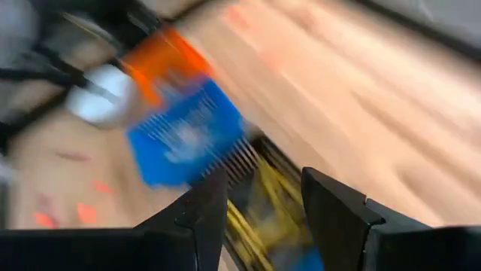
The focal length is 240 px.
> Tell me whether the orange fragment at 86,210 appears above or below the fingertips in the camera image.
Below.
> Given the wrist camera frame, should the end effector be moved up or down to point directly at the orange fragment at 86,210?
Down.
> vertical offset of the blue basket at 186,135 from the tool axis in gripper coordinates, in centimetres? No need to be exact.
Down by 9 cm.
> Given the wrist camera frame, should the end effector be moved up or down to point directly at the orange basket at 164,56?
Up.
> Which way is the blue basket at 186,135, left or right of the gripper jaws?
Left.
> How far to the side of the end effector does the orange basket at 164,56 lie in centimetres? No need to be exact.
Left by 17 cm.
